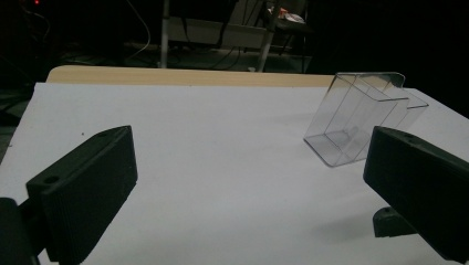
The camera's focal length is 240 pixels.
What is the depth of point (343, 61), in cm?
130.2
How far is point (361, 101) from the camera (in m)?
0.254
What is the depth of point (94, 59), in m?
1.637
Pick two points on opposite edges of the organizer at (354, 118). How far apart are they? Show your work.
True size ≈ 16.3 cm
Edge pixels: (312, 148), (403, 76)
Size in pixels = sqrt((403 - 312)^2 + (148 - 76)^2) = 116 px
